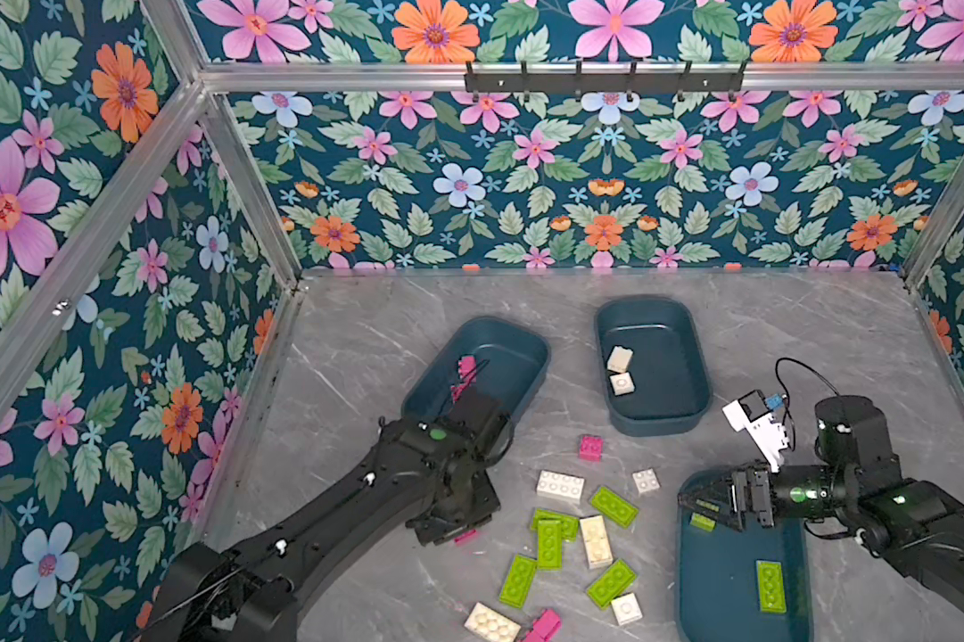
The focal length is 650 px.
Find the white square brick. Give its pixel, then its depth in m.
(620, 357), 1.080 m
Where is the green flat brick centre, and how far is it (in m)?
(570, 526), 0.912 m
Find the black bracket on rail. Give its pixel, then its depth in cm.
(523, 81), 93.4 cm
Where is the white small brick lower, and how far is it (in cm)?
(627, 609), 84.0 cm
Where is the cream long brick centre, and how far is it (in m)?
(596, 539), 0.897 m
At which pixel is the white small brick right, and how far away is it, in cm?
(646, 481), 94.8 cm
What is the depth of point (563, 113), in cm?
101.3
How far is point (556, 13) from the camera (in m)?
0.889
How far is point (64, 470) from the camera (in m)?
0.736
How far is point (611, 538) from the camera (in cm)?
89.6
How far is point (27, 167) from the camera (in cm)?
68.0
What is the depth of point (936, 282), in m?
1.198
